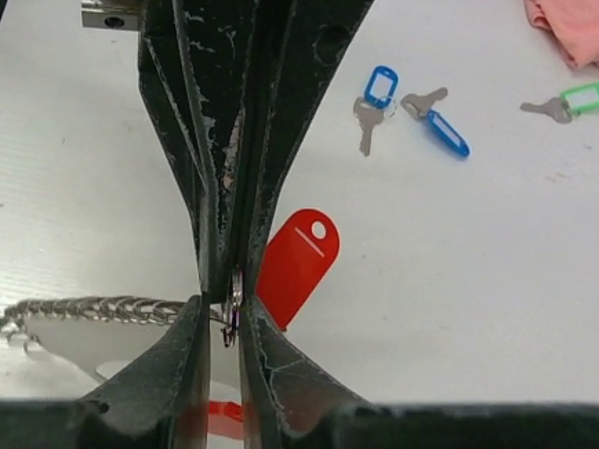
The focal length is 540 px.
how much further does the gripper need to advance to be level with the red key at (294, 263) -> Around 0.024m
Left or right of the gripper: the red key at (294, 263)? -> Right
